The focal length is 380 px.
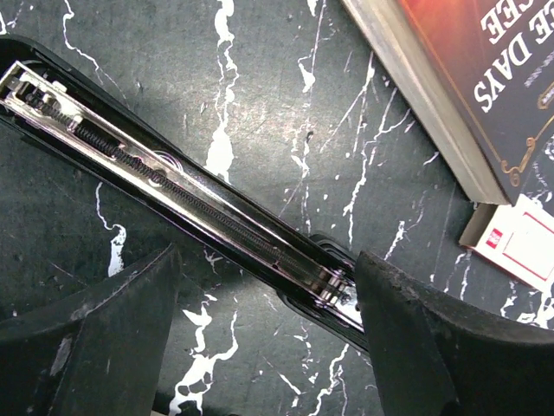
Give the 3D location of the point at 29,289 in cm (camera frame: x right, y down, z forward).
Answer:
(-9.6, 3.1, 14.2)

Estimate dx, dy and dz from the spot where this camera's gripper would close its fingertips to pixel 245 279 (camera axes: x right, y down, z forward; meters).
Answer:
(-0.009, 0.013, 0.020)

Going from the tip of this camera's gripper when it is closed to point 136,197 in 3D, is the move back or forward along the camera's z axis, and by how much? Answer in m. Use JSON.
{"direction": "back", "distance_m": 0.020}

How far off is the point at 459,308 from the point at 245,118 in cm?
10.7

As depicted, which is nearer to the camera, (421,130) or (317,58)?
(317,58)

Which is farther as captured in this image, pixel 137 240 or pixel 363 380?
pixel 363 380

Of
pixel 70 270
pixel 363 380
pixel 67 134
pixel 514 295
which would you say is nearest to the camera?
pixel 67 134

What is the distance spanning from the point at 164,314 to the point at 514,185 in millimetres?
168

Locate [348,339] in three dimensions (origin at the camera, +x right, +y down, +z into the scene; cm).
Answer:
(3.7, 6.8, 19.2)

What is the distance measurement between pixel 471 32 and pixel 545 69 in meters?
0.054

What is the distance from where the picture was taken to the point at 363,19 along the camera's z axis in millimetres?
159

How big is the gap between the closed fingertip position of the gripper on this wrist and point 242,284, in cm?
2.8

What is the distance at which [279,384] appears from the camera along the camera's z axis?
18.6cm

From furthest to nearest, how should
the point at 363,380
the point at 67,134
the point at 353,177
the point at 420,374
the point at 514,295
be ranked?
the point at 514,295 > the point at 363,380 > the point at 353,177 > the point at 67,134 > the point at 420,374

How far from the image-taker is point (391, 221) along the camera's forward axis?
0.620 feet

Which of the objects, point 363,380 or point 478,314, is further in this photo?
point 363,380

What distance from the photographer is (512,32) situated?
17.7 centimetres

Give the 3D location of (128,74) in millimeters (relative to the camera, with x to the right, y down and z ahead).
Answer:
(-56, -50, 139)

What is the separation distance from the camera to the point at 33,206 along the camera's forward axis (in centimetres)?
13.7

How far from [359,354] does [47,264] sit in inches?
6.10

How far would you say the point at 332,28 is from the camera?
16.1cm

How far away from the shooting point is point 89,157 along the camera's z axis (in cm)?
11.9

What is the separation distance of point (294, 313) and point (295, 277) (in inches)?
1.50

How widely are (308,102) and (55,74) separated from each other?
96 mm

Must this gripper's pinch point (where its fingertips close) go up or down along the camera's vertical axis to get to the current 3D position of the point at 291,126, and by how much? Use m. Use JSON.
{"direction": "up", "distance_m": 0.055}

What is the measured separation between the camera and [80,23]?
131mm

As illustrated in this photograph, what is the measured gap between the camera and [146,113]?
0.472ft
